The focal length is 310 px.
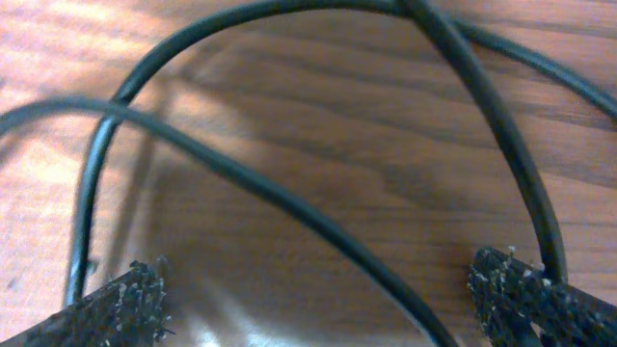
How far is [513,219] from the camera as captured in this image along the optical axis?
3.77 inches

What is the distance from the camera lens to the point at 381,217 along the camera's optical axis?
96 millimetres

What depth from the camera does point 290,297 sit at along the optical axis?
9.6 centimetres

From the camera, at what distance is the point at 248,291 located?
96 mm

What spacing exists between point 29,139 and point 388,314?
12.6cm

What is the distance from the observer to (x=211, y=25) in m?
0.10

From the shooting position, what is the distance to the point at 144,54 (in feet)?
0.33

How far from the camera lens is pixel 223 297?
0.10 m

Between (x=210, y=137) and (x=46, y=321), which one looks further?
(x=210, y=137)

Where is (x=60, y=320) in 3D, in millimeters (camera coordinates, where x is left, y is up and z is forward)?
(50, -30, 63)

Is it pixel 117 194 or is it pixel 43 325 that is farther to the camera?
pixel 117 194

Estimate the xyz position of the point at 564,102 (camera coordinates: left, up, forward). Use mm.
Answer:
(-81, 22, 97)

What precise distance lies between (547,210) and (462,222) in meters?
0.03

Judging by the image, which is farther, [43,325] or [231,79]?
[231,79]

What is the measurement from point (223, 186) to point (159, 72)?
0.04 metres

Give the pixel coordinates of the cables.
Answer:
[487,96]

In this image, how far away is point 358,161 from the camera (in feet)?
0.32
